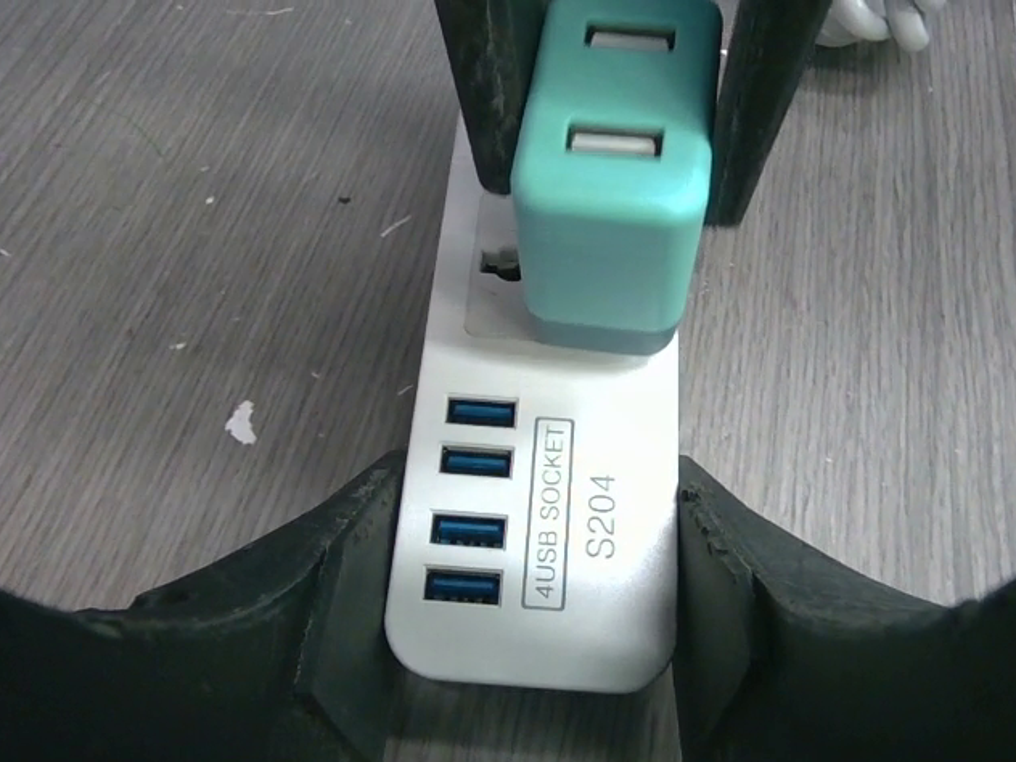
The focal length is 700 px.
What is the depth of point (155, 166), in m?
0.190
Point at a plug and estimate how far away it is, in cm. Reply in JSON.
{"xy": [611, 193], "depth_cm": 8.6}
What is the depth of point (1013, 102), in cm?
22.1
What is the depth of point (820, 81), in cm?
22.0
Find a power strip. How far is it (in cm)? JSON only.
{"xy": [595, 555], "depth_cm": 11.4}
